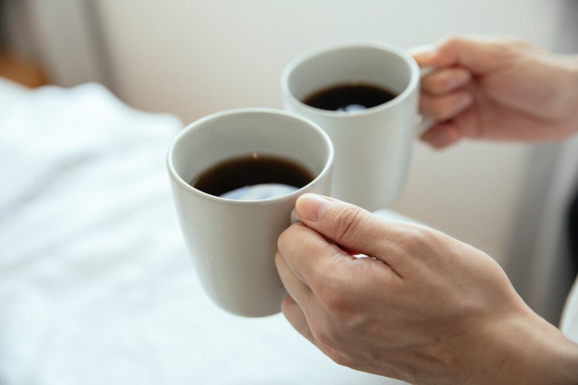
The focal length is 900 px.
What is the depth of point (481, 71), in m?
0.629
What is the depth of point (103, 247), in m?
0.646
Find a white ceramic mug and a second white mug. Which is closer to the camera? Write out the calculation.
White ceramic mug: pixel (243, 223), depth ≈ 43.3 cm
Second white mug: pixel (367, 127), depth ≈ 49.6 cm
Depths: 43.3 < 49.6
Closer to the camera: white ceramic mug
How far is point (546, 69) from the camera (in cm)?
61.8
